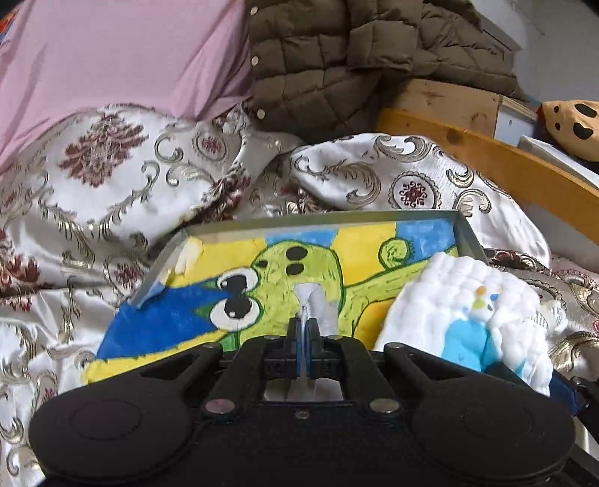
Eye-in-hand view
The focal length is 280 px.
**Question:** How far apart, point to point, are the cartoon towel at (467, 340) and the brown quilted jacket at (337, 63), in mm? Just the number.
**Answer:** 539

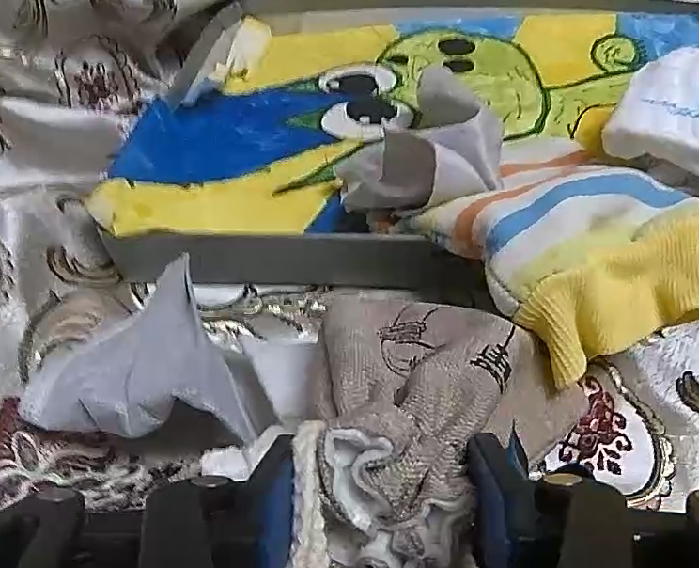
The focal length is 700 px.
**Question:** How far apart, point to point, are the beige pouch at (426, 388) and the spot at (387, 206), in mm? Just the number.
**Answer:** 155

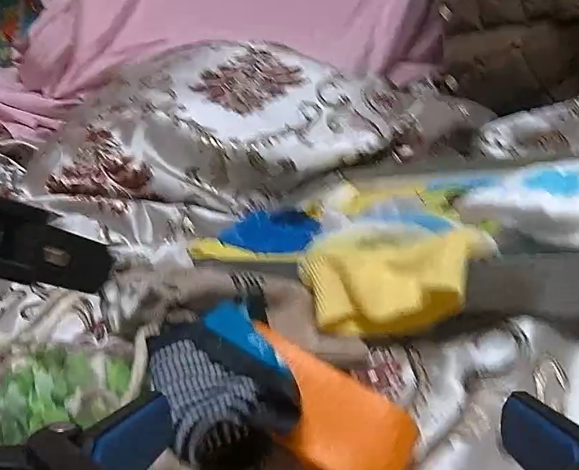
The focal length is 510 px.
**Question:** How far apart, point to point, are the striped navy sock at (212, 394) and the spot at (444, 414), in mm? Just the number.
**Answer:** 122

